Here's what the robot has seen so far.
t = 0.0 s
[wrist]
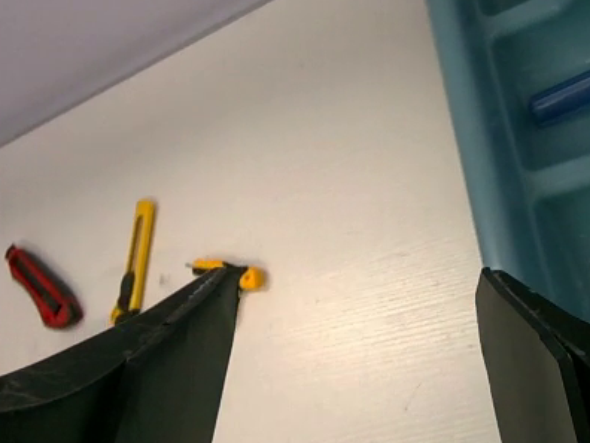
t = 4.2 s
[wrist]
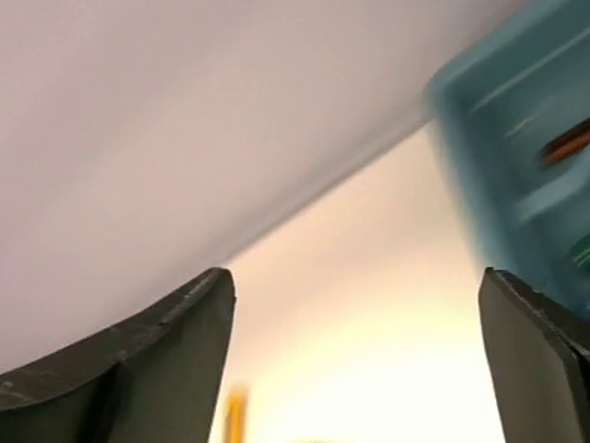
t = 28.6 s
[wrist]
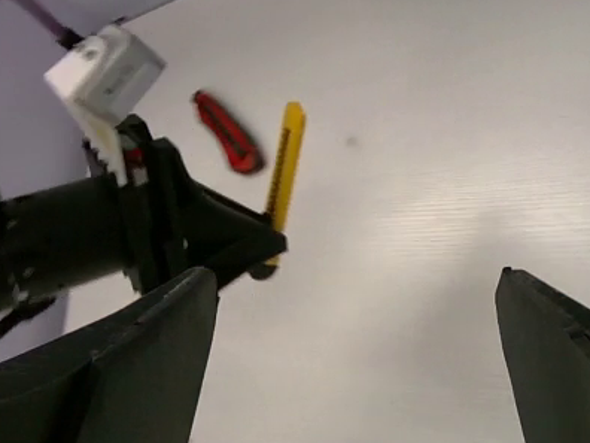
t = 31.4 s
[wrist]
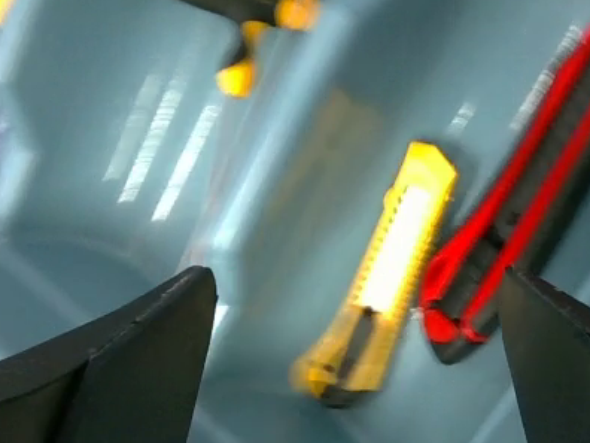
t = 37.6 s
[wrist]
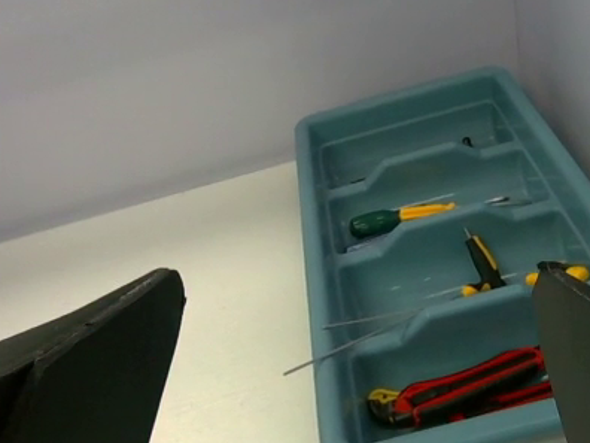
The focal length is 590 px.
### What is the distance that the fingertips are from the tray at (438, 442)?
~31.7 cm.

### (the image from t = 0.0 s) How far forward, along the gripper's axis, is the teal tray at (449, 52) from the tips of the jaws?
~22.9 cm.

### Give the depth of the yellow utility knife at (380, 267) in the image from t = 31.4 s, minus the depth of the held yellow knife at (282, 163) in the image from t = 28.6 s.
-12.1 cm.

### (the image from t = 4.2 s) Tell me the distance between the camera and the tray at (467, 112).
~49.1 cm.

